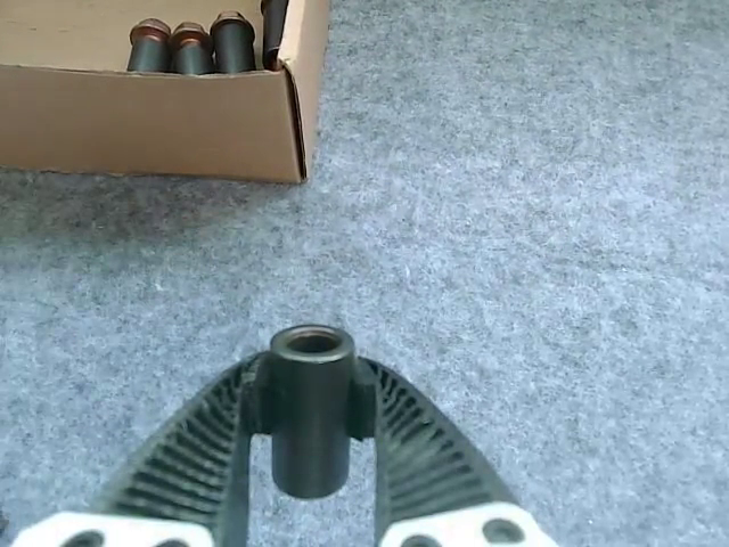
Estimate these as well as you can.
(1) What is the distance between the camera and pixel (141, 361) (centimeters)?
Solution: 19.5cm.
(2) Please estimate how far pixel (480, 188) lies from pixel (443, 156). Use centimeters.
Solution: 2.1cm.
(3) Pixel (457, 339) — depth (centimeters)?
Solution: 19.4cm.
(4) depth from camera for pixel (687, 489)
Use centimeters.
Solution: 17.3cm.
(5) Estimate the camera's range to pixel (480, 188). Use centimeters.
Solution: 21.8cm.
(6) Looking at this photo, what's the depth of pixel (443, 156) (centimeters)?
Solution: 22.3cm.
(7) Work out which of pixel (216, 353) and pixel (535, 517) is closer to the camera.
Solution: Pixel (535, 517).
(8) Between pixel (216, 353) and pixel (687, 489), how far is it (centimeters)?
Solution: 17.2cm.
